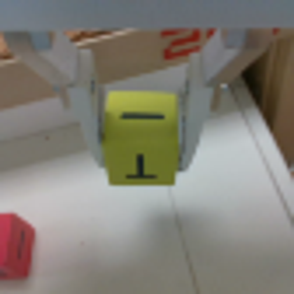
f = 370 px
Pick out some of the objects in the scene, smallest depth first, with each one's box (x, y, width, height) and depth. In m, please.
1. cardboard box: [0, 28, 214, 80], 0.221 m
2. red block: [0, 214, 35, 66], 0.237 m
3. cardboard box: [245, 35, 49, 129], 0.295 m

